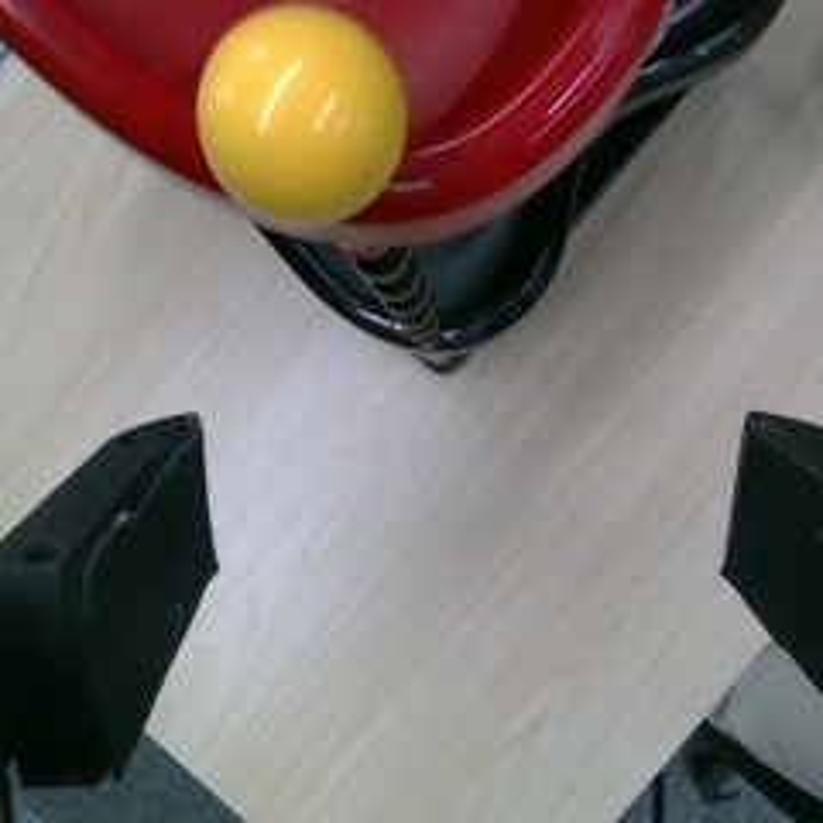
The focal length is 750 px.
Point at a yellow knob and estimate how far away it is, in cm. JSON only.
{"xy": [300, 97], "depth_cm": 10.0}
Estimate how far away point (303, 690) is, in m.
0.46
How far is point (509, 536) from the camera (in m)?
0.45
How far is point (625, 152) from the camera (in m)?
0.43
